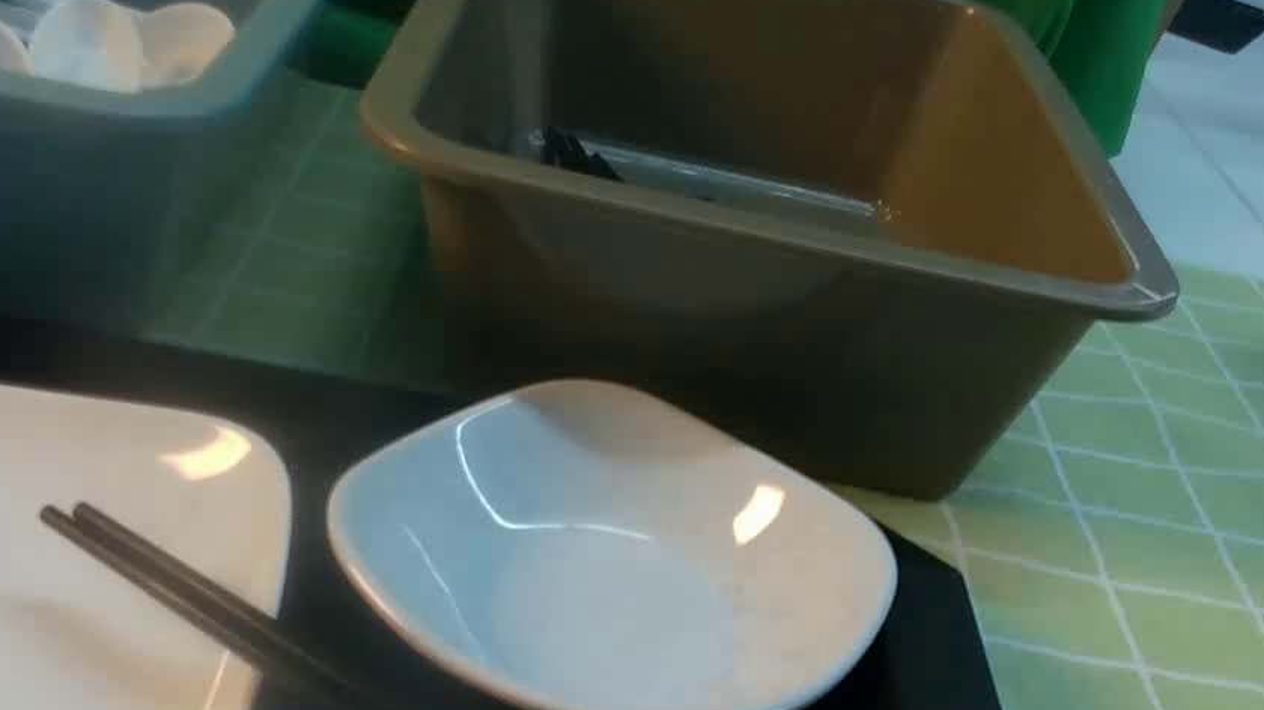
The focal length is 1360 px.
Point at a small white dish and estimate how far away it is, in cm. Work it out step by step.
Pixel: (617, 566)
Endpoints: (380, 449), (838, 678)
Apparent span = sqrt((838 - 380)**2 + (678 - 449)**2) = 512 px
Actual span ~ 12.6 cm
Distance from the camera = focal length * actual span / apparent span = 1360 * 12.6 / 512 = 33.5 cm
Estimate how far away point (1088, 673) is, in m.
0.376
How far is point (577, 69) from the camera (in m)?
0.606
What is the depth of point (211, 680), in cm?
29.1
